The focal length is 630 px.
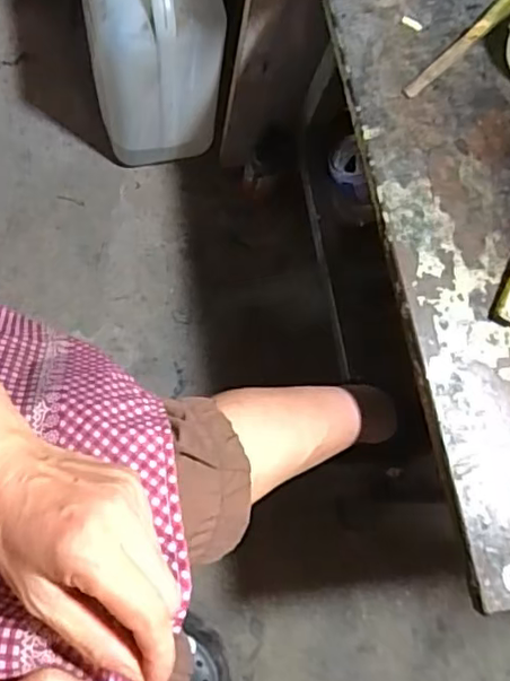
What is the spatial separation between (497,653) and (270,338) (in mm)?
443

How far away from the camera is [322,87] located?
2.240 ft

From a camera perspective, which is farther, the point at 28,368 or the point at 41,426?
the point at 28,368

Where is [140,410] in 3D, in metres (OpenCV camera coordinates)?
(-0.069, 0.039, 0.367)

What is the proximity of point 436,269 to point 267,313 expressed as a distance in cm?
41.6

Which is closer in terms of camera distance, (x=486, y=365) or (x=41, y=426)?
(x=41, y=426)

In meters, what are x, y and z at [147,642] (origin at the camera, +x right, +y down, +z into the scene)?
(-0.046, 0.121, 0.270)

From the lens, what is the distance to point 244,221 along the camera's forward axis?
888 millimetres

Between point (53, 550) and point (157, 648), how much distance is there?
0.058m

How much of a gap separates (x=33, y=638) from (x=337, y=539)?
55.7 centimetres

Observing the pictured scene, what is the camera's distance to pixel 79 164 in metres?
0.891

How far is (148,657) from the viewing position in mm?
275

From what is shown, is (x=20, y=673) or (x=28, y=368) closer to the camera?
(x=20, y=673)

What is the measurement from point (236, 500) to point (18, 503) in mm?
128

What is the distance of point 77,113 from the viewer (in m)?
0.961

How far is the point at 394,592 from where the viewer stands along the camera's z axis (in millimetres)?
827

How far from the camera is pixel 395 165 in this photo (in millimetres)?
515

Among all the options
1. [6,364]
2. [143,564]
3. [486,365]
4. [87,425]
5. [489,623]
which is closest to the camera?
[143,564]

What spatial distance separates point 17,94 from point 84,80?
0.109 metres

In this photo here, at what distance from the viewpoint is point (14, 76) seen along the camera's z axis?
910mm

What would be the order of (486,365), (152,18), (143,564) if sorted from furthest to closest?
1. (152,18)
2. (486,365)
3. (143,564)

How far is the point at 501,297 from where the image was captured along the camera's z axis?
1.607ft

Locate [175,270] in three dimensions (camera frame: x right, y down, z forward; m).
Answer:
(-0.116, -0.102, 0.877)
